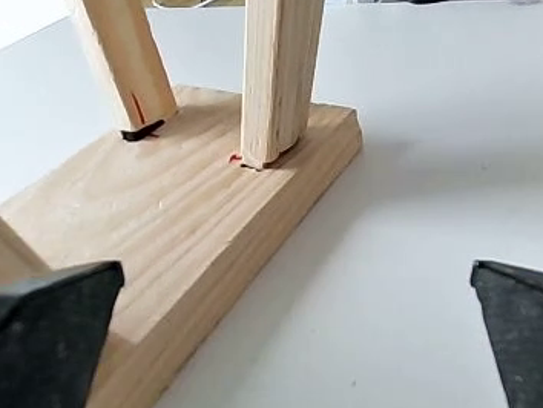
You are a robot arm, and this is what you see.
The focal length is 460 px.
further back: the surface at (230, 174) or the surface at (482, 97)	The surface at (482, 97).
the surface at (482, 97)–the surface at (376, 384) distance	20.4 centimetres.
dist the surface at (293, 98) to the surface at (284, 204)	5.0 centimetres.
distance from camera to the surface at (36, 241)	20.8 centimetres.
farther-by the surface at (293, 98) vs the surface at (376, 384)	6.5 centimetres.
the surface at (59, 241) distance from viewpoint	20.7 centimetres.
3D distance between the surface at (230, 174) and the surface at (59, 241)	8.2 centimetres.
